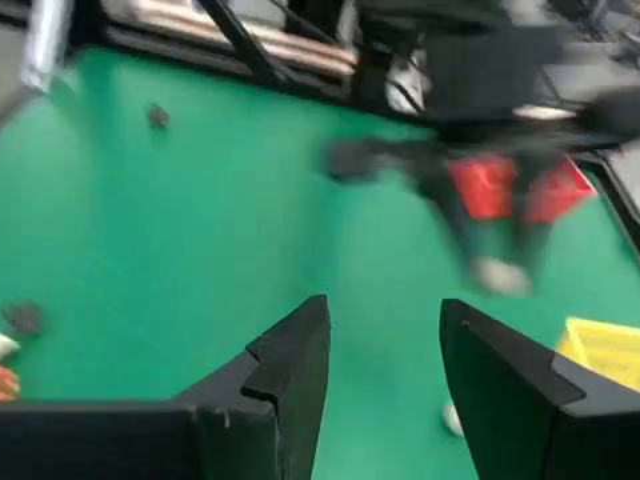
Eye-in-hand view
In camera coordinates, the spot at 492,383 has a depth of 2.9 inches.
Measured from the camera, the spot at 150,84 is 21.0 inches away.
In camera coordinates, the spot at 378,370 has a depth of 13.2 inches.
Of the spot at 198,240 and the spot at 487,403, the more remote from the camera is the spot at 198,240.
From the look of it, the spot at 438,362 is 13.9 inches from the camera.
The estimated depth of the spot at 164,90 from the camera is 21.0 inches.
